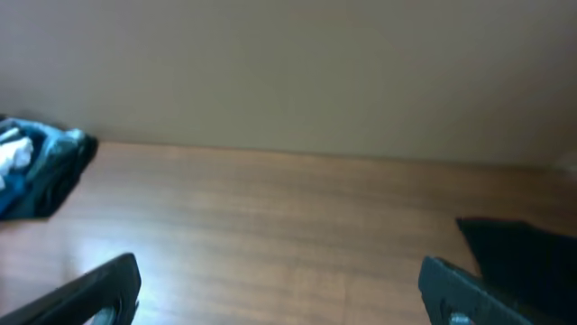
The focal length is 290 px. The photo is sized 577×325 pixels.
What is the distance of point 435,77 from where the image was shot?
1.673ft

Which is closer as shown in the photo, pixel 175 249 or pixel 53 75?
pixel 175 249

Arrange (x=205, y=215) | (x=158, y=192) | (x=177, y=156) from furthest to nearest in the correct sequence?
1. (x=177, y=156)
2. (x=158, y=192)
3. (x=205, y=215)

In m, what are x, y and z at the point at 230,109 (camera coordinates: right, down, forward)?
(-0.122, -0.114, 0.645)

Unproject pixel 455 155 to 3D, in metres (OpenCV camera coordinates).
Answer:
(0.385, -0.013, 0.658)

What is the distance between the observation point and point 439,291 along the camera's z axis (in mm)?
84

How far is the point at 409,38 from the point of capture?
463 millimetres

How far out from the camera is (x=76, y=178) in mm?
721

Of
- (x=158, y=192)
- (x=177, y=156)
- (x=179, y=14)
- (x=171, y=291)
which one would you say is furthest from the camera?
(x=177, y=156)

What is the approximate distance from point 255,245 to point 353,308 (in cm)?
21.1

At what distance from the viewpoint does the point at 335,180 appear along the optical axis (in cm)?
67.3

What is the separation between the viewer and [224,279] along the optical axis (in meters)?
0.535

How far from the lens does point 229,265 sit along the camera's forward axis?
1.810 feet

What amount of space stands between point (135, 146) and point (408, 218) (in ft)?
2.313

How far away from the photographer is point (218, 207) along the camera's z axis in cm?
64.2

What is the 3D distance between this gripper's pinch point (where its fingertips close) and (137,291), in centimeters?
4.9

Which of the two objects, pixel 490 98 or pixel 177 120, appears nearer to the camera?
pixel 490 98

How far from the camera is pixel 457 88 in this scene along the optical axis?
522mm

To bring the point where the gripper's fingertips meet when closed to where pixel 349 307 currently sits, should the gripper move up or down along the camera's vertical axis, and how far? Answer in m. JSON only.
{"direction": "down", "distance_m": 0.210}

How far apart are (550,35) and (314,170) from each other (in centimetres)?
46.8

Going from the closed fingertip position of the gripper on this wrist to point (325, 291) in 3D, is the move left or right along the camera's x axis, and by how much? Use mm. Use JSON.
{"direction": "right", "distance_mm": 69}

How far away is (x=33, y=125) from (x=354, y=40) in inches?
30.92

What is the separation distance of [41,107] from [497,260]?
1069 mm

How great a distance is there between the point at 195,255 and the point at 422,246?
17.22 inches

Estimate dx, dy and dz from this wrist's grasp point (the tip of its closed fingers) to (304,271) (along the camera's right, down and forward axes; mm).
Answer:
(34, 166, 441)

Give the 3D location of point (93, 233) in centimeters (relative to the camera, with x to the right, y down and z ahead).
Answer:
(-40.9, 15.2, 61.6)

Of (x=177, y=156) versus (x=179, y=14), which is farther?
(x=177, y=156)
